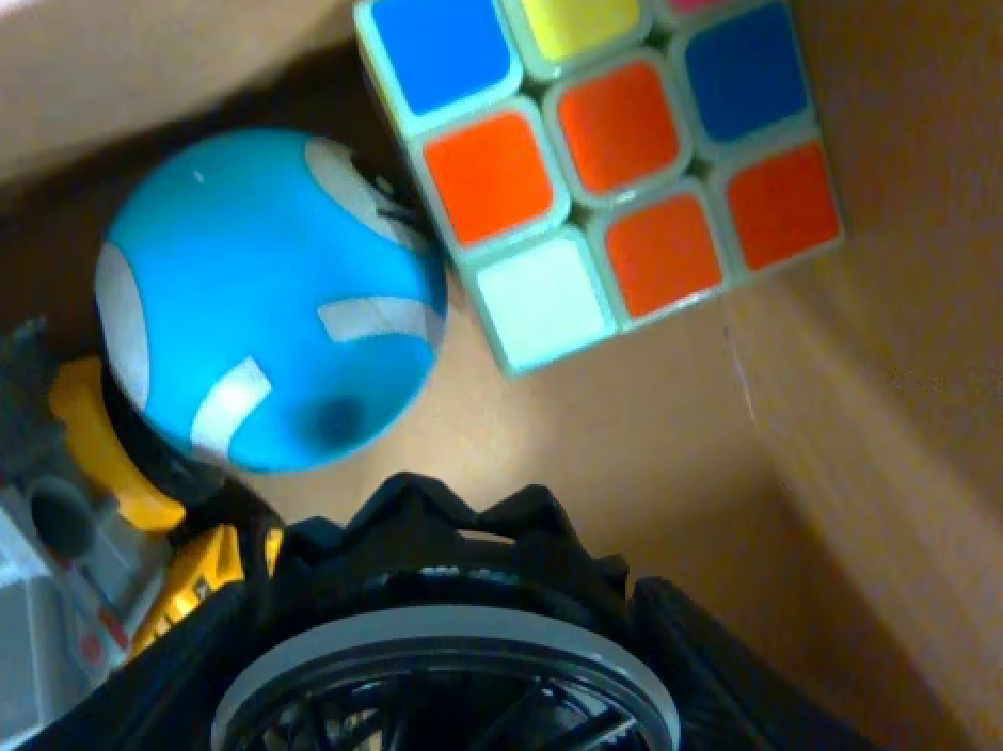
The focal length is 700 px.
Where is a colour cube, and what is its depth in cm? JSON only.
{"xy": [600, 105], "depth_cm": 9.7}
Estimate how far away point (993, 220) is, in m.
0.077
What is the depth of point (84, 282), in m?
0.152
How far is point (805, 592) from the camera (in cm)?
18.4
